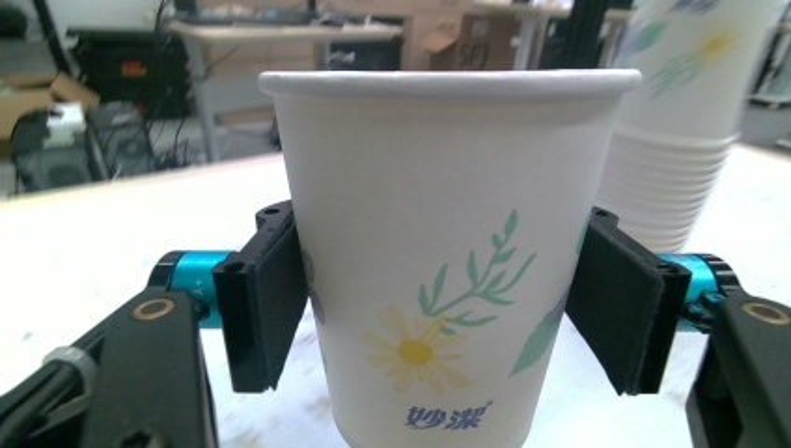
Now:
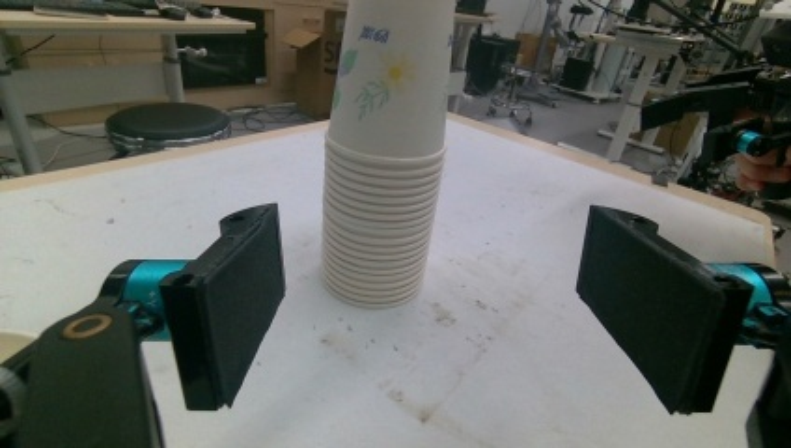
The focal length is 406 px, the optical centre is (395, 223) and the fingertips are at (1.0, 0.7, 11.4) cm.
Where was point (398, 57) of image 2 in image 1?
[723, 26]
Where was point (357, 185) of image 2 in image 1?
[640, 171]
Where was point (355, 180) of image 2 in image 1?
[639, 165]
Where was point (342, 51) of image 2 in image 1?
[639, 25]
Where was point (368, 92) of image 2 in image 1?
[672, 68]
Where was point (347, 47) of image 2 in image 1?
[649, 21]
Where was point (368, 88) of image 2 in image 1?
[673, 64]
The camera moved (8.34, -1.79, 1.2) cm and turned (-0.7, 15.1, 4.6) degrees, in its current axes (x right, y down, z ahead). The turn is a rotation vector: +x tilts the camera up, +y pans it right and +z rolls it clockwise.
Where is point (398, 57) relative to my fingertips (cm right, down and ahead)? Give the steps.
Same point in image 1: (723, 26)
Lens distortion: small
With the camera's turn undone = (723, 26) rotated by (0.7, -15.1, -4.6) degrees = (562, 31)
Disparity in x = 562 - 398 = 164 px
Pixels from centre = 562 - 395 = 167 px
Depth = (focal length × move right - pixels from centre × move ahead) / disparity = (406 × 8.34 - 167 × 1.2) / 164 = (3386.04 - 200.4) / 164 = 3185.64 / 164 = 19.4 cm
Right of the camera = (x - centre x) × depth / focal length = (398 - 395) × 19.4 / 406 = 0.1 cm
Down from the camera = (y - centre y) × depth / focal length = (57 - 223) × 19.4 / 406 = -7.9 cm
Offset = (right, down, depth) - fingertips = (0.1, -7.9, 19.4) - (1.0, 0.7, 11.4) = (-0.9, -8.6, 8.0) cm
Between the fingers? no
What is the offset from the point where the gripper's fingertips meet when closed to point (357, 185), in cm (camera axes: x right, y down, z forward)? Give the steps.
Same point in image 1: (640, 171)
Lens distortion: small
With the camera's turn undone = (640, 171) rotated by (0.7, -15.1, -4.6) degrees = (507, 158)
Disparity in x = 507 - 357 = 150 px
Pixels from centre = 507 - 395 = 112 px
Depth = (focal length × move right - pixels from centre × move ahead) / disparity = (406 × 8.34 - 112 × 1.2) / 150 = (3386.04 - 134.4) / 150 = 3251.64 / 150 = 21.7 cm
Right of the camera = (x - centre x) × depth / focal length = (357 - 395) × 21.7 / 406 = -2.0 cm
Down from the camera = (y - centre y) × depth / focal length = (185 - 223) × 21.7 / 406 = -2.0 cm
Offset = (right, down, depth) - fingertips = (-2.0, -2.0, 21.7) - (1.0, 0.7, 11.4) = (-3.0, -2.7, 10.3) cm
Between the fingers? no
